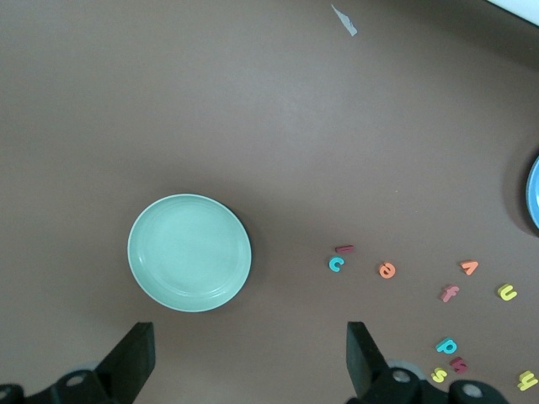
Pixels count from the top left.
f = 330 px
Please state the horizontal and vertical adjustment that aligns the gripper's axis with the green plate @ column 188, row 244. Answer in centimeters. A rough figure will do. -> It's 13 centimeters left and 3 centimeters down.
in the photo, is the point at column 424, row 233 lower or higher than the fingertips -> In the photo, the point at column 424, row 233 appears higher than the fingertips.
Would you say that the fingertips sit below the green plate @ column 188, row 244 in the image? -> Yes.
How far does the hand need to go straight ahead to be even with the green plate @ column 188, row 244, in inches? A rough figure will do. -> 15 inches more.
